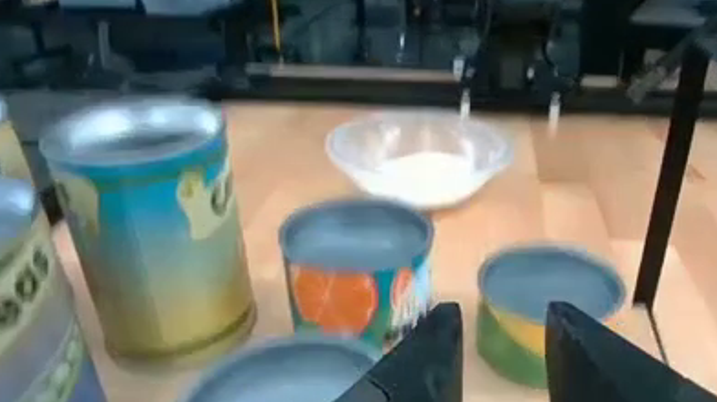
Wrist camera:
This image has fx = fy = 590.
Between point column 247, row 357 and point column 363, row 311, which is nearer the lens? Point column 247, row 357 sits closer.
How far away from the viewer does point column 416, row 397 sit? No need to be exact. Roughly 68 mm.
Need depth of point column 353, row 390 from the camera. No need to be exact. Depth: 71 mm.
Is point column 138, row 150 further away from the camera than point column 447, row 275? no
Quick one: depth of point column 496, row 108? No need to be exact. Close to 731 mm.
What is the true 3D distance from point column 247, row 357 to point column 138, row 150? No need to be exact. Roughly 100 mm in a straight line.
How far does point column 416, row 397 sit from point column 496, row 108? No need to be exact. That's roughly 698 mm.
